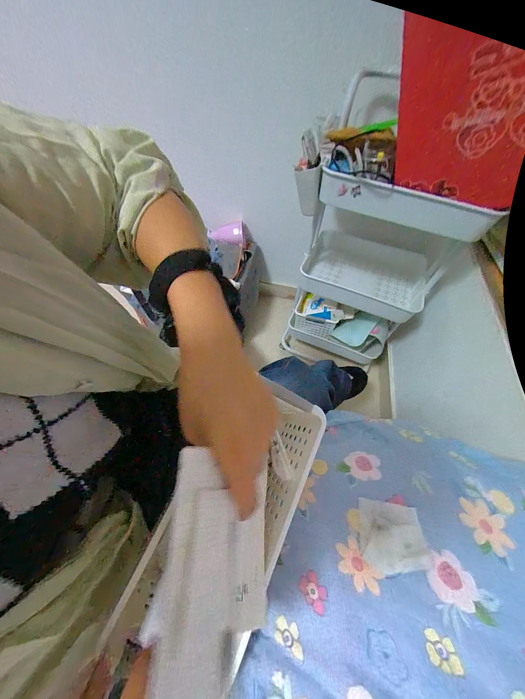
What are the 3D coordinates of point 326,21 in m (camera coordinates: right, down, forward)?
(0.099, -0.505, 0.363)

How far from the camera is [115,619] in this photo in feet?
0.629

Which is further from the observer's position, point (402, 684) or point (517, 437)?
point (517, 437)

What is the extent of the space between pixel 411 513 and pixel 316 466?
11.3 cm

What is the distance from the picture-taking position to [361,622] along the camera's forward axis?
23.8 cm

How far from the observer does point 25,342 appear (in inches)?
5.45

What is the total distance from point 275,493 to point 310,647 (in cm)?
13.5

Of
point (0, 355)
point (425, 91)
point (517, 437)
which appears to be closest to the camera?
point (0, 355)

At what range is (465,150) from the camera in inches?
17.27

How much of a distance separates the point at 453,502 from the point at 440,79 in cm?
66.6

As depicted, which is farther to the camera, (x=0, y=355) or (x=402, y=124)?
(x=402, y=124)

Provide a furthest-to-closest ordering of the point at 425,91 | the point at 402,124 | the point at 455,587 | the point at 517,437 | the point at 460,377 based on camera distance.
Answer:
the point at 460,377 → the point at 517,437 → the point at 402,124 → the point at 425,91 → the point at 455,587

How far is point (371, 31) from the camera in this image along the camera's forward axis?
1.578ft

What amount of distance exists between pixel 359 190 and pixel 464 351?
0.671 m

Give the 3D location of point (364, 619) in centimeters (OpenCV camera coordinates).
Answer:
(10.3, 27.3, 23.8)

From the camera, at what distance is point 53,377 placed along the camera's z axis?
0.152m

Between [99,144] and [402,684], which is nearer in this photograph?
[99,144]

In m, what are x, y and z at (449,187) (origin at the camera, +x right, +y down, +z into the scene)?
(0.386, -0.335, 0.488)

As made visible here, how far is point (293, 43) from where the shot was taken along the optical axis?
1.180 feet

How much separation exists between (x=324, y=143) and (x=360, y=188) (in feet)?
0.607

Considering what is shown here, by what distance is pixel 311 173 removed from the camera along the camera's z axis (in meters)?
0.567

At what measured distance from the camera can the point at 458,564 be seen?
248 mm

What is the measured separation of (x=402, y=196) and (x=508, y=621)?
2.222 feet
